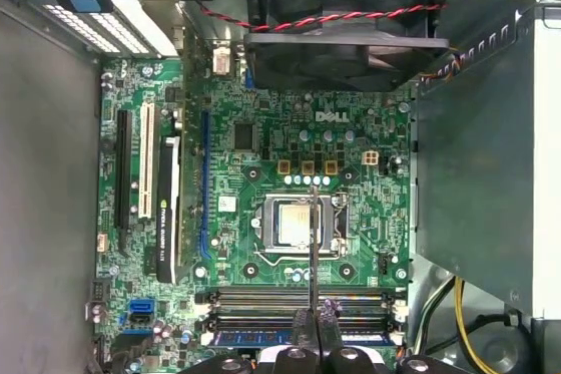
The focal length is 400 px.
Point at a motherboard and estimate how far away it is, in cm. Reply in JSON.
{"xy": [214, 161], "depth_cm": 31.1}
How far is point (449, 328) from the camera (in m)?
0.33
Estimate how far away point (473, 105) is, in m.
0.23
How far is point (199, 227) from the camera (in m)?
0.29
